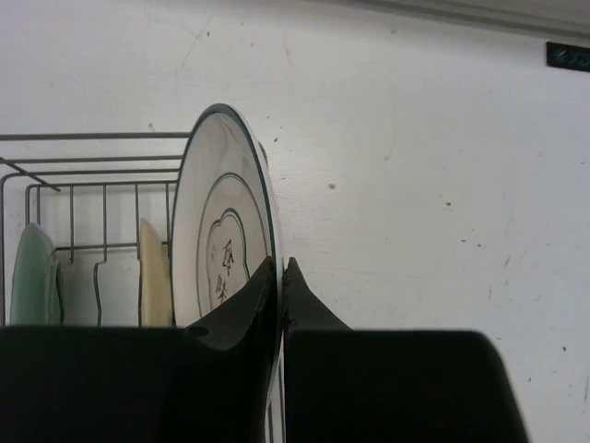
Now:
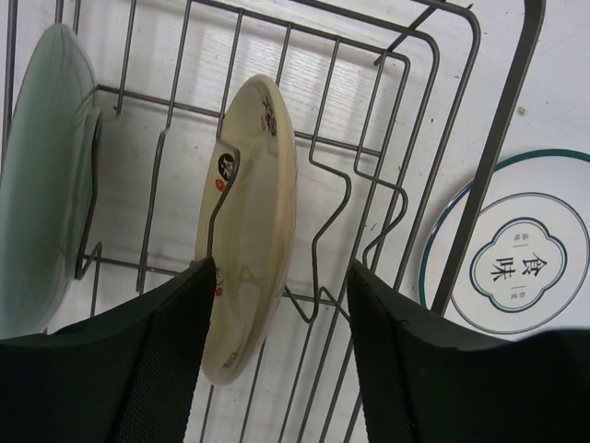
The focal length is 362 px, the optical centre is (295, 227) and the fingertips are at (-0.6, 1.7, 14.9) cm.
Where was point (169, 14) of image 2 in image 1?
[94, 195]
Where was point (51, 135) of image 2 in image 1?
[32, 279]
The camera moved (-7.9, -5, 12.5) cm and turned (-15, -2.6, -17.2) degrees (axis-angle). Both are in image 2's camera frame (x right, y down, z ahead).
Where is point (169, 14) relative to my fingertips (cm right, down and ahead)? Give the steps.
Same point in image 1: (94, 195)
Lens distortion: small
Without the rotation = (94, 195) rotated by (15, 2.6, 17.2) degrees = (133, 37)
Parallax in x = 133 - 169 = -36 px
Pixels from centre = 133 - 295 = -162 px
Depth = (focal length * move right - pixels from centre * move ahead) / parallax = (362 * (-7.9) - (-162) * 12.5) / (-36) = (-2859.8 - (-2025)) / (-36) = -834.8 / (-36) = 23.2 cm
Right of the camera ≈ -8.2 cm
Down from the camera ≈ -13.8 cm
From the fingertips = (right, down, depth) - fingertips = (-8.2, -13.8, 23.2) - (-0.6, 1.7, 14.9) = (-7.6, -15.5, 8.3) cm
Between the fingers? no
